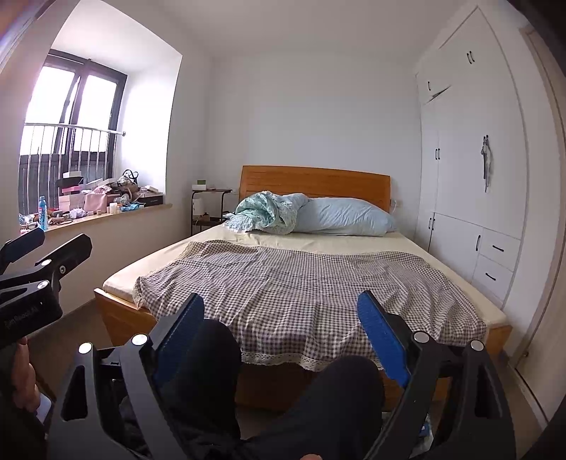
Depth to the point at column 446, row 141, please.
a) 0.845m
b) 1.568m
b
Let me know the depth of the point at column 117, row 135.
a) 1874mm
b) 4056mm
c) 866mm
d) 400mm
a
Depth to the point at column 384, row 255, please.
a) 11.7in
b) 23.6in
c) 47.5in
c
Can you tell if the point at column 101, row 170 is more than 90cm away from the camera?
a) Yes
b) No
a
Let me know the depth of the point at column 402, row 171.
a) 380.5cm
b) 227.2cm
b
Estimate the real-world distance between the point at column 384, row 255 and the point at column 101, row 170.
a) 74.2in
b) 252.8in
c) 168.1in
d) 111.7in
d
